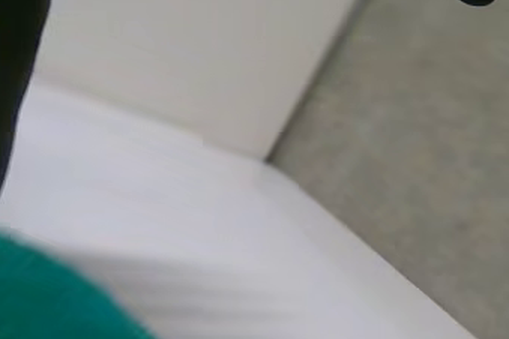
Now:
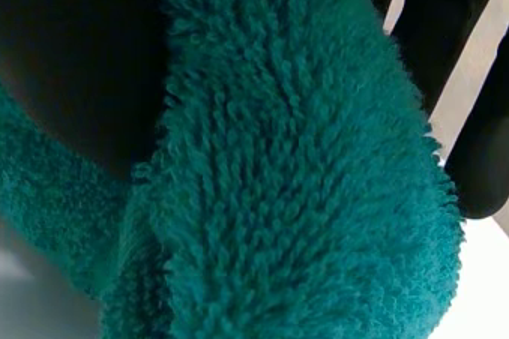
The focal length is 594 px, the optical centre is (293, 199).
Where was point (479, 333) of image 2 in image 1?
out of view
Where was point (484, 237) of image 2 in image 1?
out of view
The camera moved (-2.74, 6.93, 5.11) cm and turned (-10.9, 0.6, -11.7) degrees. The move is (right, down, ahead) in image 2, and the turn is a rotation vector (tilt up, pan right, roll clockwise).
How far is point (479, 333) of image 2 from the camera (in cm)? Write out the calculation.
In image 1: out of view, so can't triangulate
Depth by eye ≈ 34.0 cm
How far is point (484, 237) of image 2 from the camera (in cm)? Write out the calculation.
In image 1: out of view, so can't triangulate
Depth by eye ≈ 54.5 cm
